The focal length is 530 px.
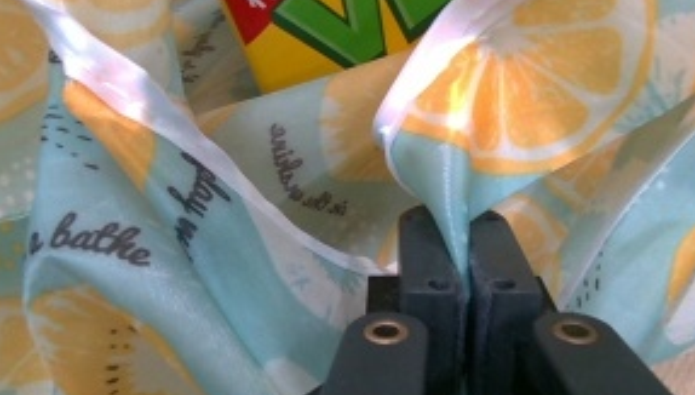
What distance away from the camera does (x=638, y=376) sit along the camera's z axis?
0.188ft

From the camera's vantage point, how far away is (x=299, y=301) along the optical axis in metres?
0.093

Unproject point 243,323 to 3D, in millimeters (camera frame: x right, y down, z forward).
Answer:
(-18, 23, 95)

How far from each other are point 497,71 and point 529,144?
0.014 m

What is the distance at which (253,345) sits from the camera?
3.77 inches

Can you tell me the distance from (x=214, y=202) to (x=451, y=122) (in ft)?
0.137

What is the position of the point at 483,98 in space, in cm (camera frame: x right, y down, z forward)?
(2.3, -1.7, 8.8)

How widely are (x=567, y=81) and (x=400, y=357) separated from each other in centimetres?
5.8

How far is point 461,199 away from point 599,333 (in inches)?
1.21

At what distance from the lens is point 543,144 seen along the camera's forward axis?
3.60 inches

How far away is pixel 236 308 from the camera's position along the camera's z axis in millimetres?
94

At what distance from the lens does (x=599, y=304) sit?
0.094 m

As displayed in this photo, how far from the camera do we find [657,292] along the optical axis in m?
0.094

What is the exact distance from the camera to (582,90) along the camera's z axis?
90 millimetres

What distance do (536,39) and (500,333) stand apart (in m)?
0.050

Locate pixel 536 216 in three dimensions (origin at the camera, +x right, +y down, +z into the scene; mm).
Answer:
(37, 4, 99)

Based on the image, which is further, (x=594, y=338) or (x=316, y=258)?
(x=316, y=258)

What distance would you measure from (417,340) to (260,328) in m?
0.038

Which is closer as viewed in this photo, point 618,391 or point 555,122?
point 618,391

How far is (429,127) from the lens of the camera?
0.086 metres

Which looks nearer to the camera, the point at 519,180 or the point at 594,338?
the point at 594,338
